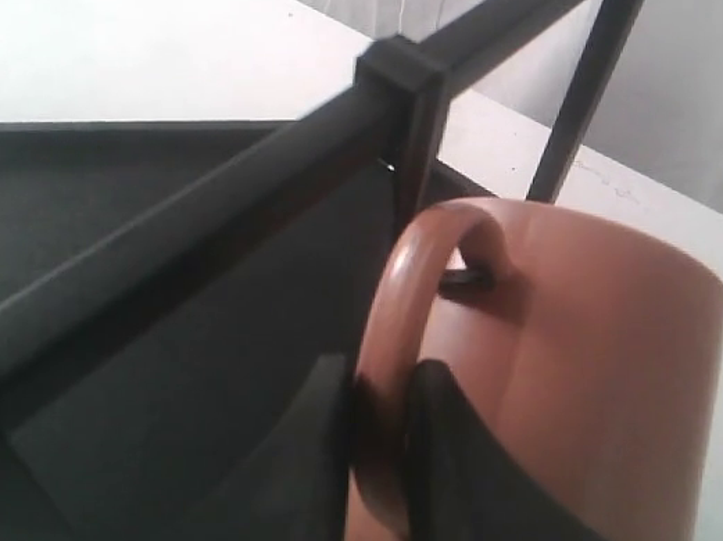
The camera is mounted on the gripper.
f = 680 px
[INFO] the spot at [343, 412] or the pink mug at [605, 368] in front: The spot at [343, 412].
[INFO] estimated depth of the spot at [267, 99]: 25 in.
